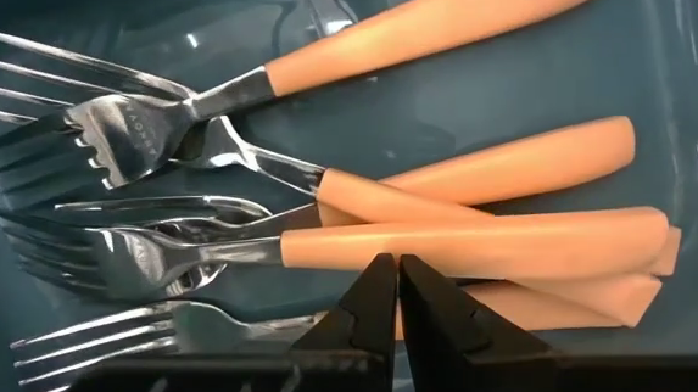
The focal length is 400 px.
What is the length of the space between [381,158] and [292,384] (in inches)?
4.05

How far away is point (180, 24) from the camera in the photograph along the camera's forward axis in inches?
4.79

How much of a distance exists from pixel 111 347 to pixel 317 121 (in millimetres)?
106

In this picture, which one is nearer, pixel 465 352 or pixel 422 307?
pixel 465 352

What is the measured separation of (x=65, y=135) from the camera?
0.398ft

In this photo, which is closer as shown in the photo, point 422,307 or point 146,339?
point 422,307

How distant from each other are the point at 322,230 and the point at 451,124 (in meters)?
0.058

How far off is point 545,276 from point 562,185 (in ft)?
0.108

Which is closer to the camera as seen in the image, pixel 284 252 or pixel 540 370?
pixel 540 370

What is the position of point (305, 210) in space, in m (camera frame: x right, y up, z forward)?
(-0.014, -0.005, 0.127)

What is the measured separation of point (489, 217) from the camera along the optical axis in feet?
0.366

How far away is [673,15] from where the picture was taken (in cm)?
12.7

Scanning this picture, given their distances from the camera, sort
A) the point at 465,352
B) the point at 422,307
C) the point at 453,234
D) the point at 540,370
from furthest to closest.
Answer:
1. the point at 453,234
2. the point at 422,307
3. the point at 465,352
4. the point at 540,370

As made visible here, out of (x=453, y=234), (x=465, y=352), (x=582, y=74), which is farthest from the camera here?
(x=582, y=74)

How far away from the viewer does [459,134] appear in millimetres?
132

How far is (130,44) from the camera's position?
0.121 meters

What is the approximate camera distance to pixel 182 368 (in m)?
0.035

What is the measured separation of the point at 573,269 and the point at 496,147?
0.139 feet

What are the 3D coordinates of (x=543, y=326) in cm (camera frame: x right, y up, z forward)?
(6.7, -4.5, 13.2)

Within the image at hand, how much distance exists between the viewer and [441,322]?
0.067 m

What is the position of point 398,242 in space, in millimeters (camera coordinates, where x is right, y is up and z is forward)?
(14, -13, 107)

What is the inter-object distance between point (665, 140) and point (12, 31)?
210 millimetres

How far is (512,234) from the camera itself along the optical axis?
105 millimetres
